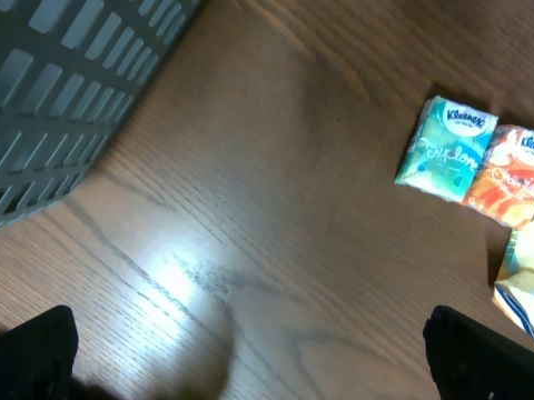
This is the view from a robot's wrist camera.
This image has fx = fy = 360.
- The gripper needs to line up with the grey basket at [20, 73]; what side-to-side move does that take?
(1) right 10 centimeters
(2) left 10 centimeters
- (2) left 10 centimeters
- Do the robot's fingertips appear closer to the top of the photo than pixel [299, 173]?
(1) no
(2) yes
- (1) no
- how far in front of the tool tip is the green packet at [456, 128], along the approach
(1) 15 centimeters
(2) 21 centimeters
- (2) 21 centimeters
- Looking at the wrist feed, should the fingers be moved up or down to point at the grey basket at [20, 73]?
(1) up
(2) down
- (1) up
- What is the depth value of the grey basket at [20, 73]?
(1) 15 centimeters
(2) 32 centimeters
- (1) 15 centimeters
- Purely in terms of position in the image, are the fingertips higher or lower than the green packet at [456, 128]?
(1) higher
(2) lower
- (2) lower
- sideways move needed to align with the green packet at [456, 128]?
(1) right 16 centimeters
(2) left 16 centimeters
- (1) right 16 centimeters
